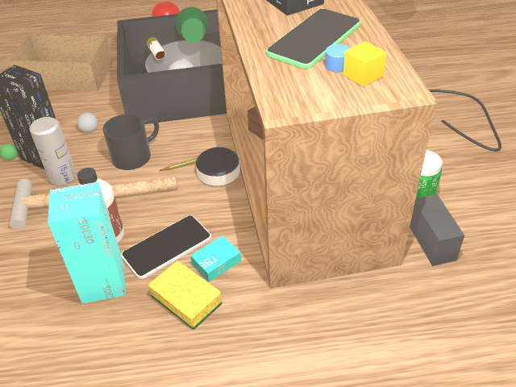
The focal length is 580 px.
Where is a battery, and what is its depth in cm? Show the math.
Location: (156, 47)
Endpoints: (149, 38), (162, 58)
Span in the image = sqrt((162 - 149)^2 + (58 - 38)^2) = 24 px
Real span ≈ 5.7 cm
Distance = focal length * real span / span in the image = 580 * 5.7 / 24 = 137.8 cm
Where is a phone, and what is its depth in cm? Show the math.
Location: (165, 247)
Endpoints: (129, 267), (202, 225)
Span in the image = sqrt((202 - 129)^2 + (267 - 225)^2) = 84 px
Real span ≈ 14.8 cm
Distance = focal length * real span / span in the image = 580 * 14.8 / 84 = 102.2 cm
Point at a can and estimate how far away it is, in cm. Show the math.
Location: (218, 166)
Endpoints: (197, 168), (239, 164)
Span in the image = sqrt((239 - 197)^2 + (168 - 164)^2) = 42 px
Real span ≈ 8.1 cm
Distance = focal length * real span / span in the image = 580 * 8.1 / 42 = 111.9 cm
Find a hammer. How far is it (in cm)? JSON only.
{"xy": [42, 200], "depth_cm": 108.5}
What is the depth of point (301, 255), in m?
0.90
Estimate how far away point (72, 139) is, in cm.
124.8
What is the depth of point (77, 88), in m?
1.38
